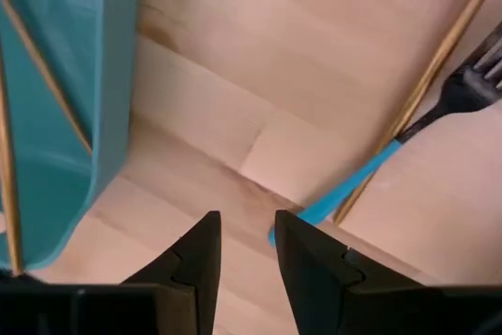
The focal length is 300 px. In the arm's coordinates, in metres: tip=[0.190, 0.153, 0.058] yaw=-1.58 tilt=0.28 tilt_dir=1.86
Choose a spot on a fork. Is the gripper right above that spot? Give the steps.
Fork: pixel (487, 75)
Spot straight below the gripper: (276, 149)
Offset right in the picture ~ 0.090 m
Offset up in the picture ~ 0.045 m
Picture right, in the arm's axes = (cos(yaw), sin(yaw)) = (cos(-1.58), sin(-1.58)) = (-0.009, -1.000)
Picture up, in the arm's axes = (-sin(yaw), cos(yaw)) = (1.000, -0.009)
Move = offset right * picture right + offset up * picture up = 0.090 * (-0.009, -1.000) + 0.045 * (1.000, -0.009) = (0.044, -0.090) m
New position = tip + move = (0.190, 0.153) + (0.044, -0.090) = (0.234, 0.063) m
Length of the move = sqrt(0.044**2 + (-0.090)**2) = 0.100 m
Lined up (within 0.02 m)? 0.100 >= 0.02, so no
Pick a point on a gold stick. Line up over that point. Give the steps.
Gold stick: pixel (450, 41)
Spot straight below the gripper: (276, 149)
Offset right in the picture ~ 0.072 m
Offset up in the picture ~ 0.059 m
Picture right, in the arm's axes = (cos(yaw), sin(yaw)) = (cos(-1.58), sin(-1.58)) = (-0.009, -1.000)
Picture up, in the arm's axes = (-sin(yaw), cos(yaw)) = (1.000, -0.009)
Move = offset right * picture right + offset up * picture up = 0.072 * (-0.009, -1.000) + 0.059 * (1.000, -0.009) = (0.058, -0.073) m
New position = tip + move = (0.190, 0.153) + (0.058, -0.073) = (0.248, 0.080) m
Length of the move = sqrt(0.058**2 + (-0.073)**2) = 0.093 m
Lined up already (within 0.02 m)? 0.093 >= 0.02, so no
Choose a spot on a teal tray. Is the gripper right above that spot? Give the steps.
Teal tray: pixel (82, 29)
Spot straight below the gripper: (276, 149)
Offset right in the picture ~ -0.113 m
Offset up in the picture ~ 0.063 m
Picture right, in the arm's axes = (cos(yaw), sin(yaw)) = (cos(-1.58), sin(-1.58)) = (-0.009, -1.000)
Picture up, in the arm's axes = (-sin(yaw), cos(yaw)) = (1.000, -0.009)
Move = offset right * picture right + offset up * picture up = -0.113 * (-0.009, -1.000) + 0.063 * (1.000, -0.009) = (0.064, 0.112) m
New position = tip + move = (0.190, 0.153) + (0.064, 0.112) = (0.254, 0.265) m
Length of the move = sqrt(0.064**2 + 0.112**2) = 0.129 m
Lined up (within 0.02 m)? 0.129 >= 0.02, so no
